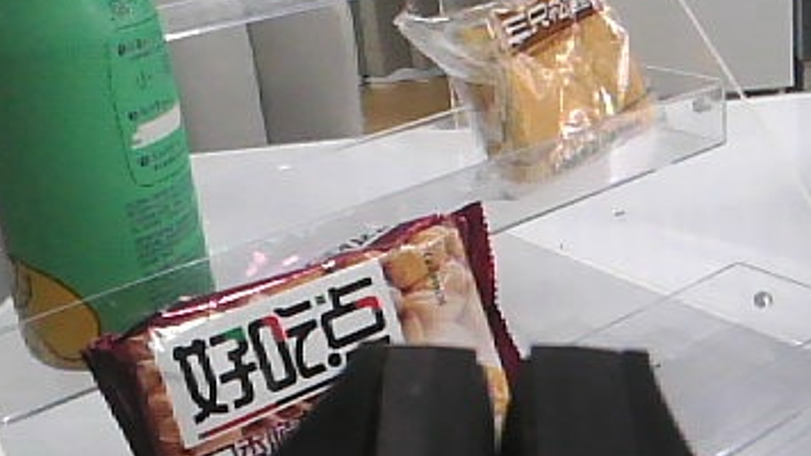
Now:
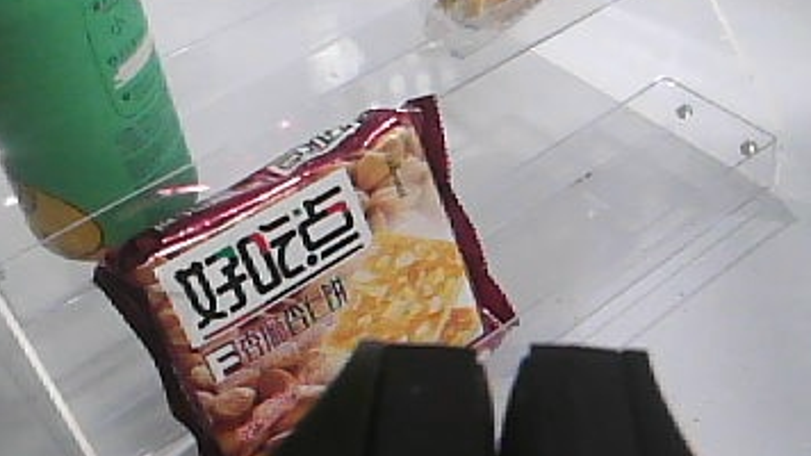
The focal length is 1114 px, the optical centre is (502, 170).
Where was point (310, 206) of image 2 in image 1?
[336, 295]
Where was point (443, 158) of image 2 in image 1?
[488, 273]
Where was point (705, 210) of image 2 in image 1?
[795, 398]
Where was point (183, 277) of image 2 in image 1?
[182, 355]
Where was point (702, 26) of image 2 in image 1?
[776, 244]
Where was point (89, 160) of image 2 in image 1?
[95, 230]
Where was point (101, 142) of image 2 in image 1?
[110, 210]
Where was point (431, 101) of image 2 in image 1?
[478, 209]
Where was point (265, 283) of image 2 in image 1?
[277, 379]
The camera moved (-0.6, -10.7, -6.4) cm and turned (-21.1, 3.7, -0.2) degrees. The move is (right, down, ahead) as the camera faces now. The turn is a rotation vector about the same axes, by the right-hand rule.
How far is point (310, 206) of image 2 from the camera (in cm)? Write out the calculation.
Match in image 1: (336, 295)
Lens distortion: small
Corrected for the turn = (336, 295) rotated by (21.1, -3.7, 0.2) degrees = (255, -124)
Parallax in y = -124 - 206 = -330 px
Pixels from centre = -124 - 170 = -294 px
Depth = (focal length * move down - pixels from centre * move ahead) / parallax = (1114 * (-10.7) - (-294) * (-6.4)) / (-330) = (-11919.8 - 1881.6) / (-330) = -13801.4 / (-330) = 41.8 cm
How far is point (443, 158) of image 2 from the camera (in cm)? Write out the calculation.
Match in image 1: (488, 273)
Lens distortion: small
Corrected for the turn = (488, 273) rotated by (21.1, -3.7, 0.2) degrees = (414, -146)
Parallax in y = -146 - 158 = -304 px
Pixels from centre = -146 - 170 = -316 px
Depth = (focal length * move down - pixels from centre * move ahead) / parallax = (1114 * (-10.7) - (-316) * (-6.4)) / (-304) = (-11919.8 - 2022.4) / (-304) = -13942.2 / (-304) = 45.9 cm
